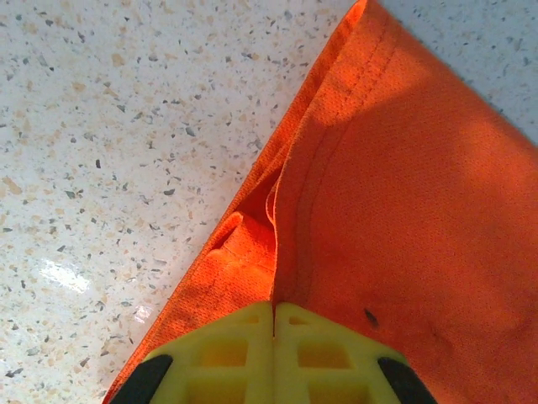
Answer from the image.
gripper-frame offset to the t-shirt at (403,210):
Right: 5.8 cm, up: 0.2 cm and forward: 6.3 cm
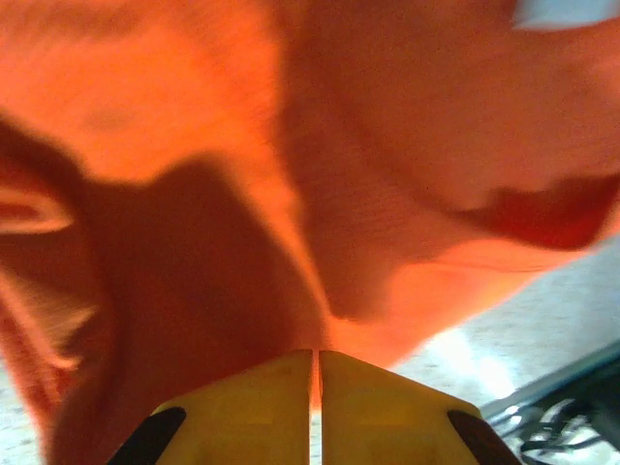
gripper-frame offset to the orange t-shirt at (387,145):
Right: 2.1 cm, up: 4.4 cm and forward: 4.6 cm
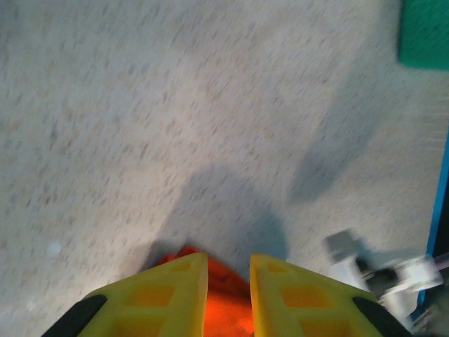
gripper-frame offset to the cloth at (224,309):
Left: 0.2 cm, down: 13.4 cm and forward: 8.0 cm
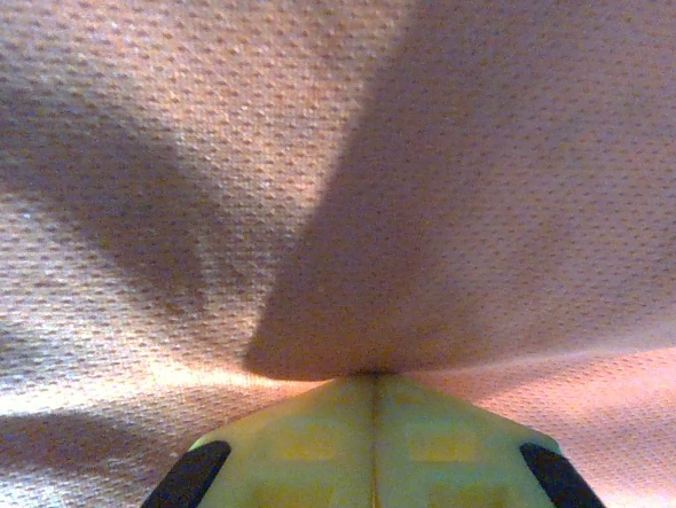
gripper-frame offset to the orange cloth at (345,130):
Left: 0.4 cm, up: 5.7 cm and back: 0.4 cm
